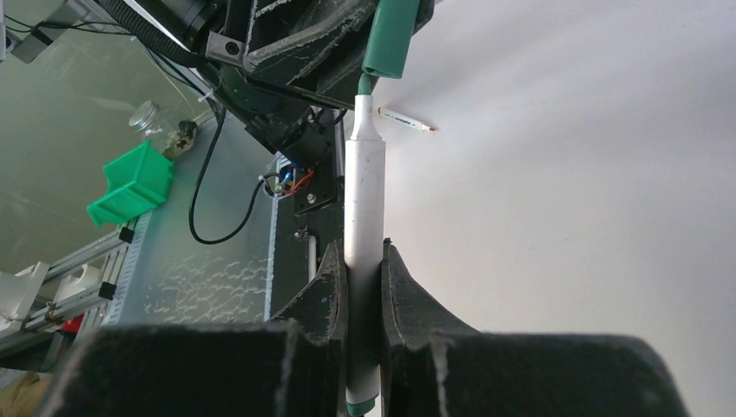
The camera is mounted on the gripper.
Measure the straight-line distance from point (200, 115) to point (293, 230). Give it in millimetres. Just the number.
528

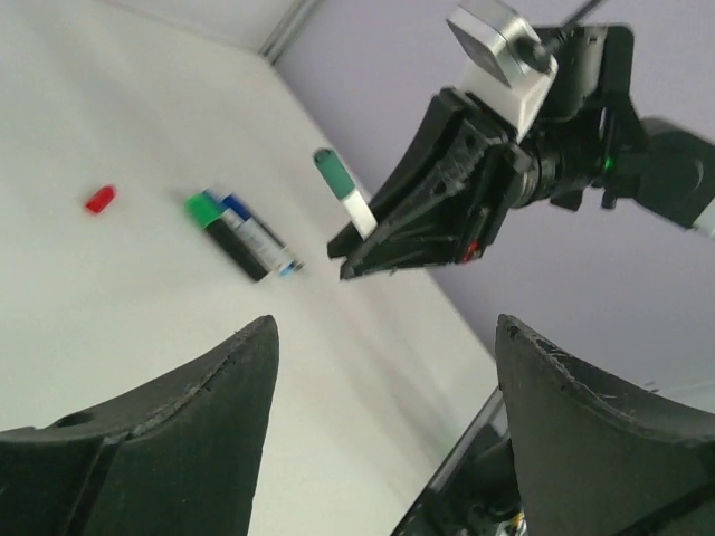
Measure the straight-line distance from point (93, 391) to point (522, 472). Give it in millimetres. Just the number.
297

